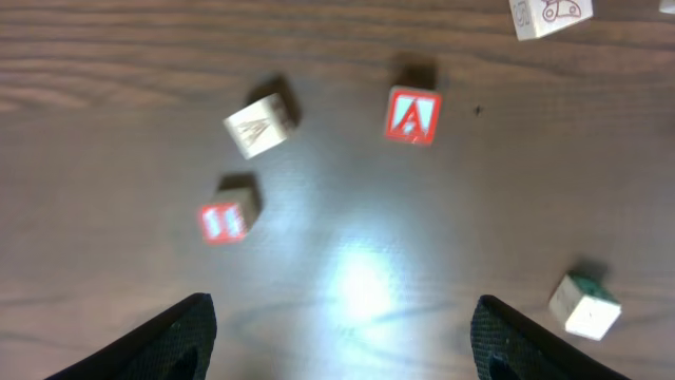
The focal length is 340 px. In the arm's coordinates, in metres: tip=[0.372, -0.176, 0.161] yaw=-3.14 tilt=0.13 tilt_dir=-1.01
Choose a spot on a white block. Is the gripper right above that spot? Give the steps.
White block: at (258, 126)
Going straight down, the gripper lands at: (355, 158)
Offset right in the picture ≈ -0.063 m
Offset up in the picture ≈ 0.027 m
Picture right, in the arm's axes = (cos(yaw), sin(yaw)) = (cos(-3.14), sin(-3.14)) = (-1.000, -0.002)
Picture up, in the arm's axes = (-sin(yaw), cos(yaw)) = (0.002, -1.000)
Move = offset right × picture right + offset up × picture up = -0.063 × (-1.000, -0.002) + 0.027 × (0.002, -1.000) = (0.063, -0.027) m
Goal = tip + move = (0.372, -0.176) + (0.063, -0.027) = (0.435, -0.203) m
Distance to move = √(0.063² + (-0.027)²) = 0.069 m
Lined up (within 0.02 m)? 0.069 ≥ 0.02, so no
